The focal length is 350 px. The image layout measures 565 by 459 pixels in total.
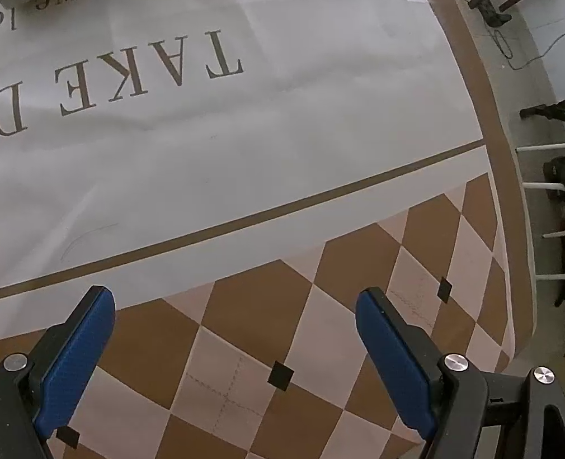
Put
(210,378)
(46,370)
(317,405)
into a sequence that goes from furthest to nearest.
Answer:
(317,405), (210,378), (46,370)

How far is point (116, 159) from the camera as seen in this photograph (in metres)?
0.145

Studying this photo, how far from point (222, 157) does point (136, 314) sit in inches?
3.40

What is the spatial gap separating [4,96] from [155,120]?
0.084 meters

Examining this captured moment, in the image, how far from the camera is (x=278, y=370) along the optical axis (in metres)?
0.173

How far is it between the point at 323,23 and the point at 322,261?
141mm

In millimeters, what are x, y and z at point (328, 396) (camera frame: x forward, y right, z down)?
(184, 29, 97)

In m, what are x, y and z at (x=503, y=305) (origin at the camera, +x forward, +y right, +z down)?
(0.241, 0.186, 0.067)

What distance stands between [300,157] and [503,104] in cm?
165.3

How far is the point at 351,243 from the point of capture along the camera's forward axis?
0.614 feet

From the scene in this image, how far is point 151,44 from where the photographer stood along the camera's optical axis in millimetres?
149

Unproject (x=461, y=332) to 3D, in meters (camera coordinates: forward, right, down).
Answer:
(0.222, 0.133, 0.077)

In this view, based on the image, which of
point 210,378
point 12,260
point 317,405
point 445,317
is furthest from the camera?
point 445,317

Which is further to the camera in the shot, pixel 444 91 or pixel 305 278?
pixel 444 91

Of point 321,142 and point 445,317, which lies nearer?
point 321,142

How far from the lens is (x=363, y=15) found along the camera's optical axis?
0.194 meters

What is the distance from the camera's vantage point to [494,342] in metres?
0.238

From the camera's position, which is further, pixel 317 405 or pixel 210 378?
pixel 317 405

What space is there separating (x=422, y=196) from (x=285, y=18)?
0.136m

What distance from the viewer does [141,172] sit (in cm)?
15.0

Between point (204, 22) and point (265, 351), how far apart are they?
0.178 meters

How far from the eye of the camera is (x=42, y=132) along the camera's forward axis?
13.1cm

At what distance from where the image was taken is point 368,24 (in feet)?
0.641
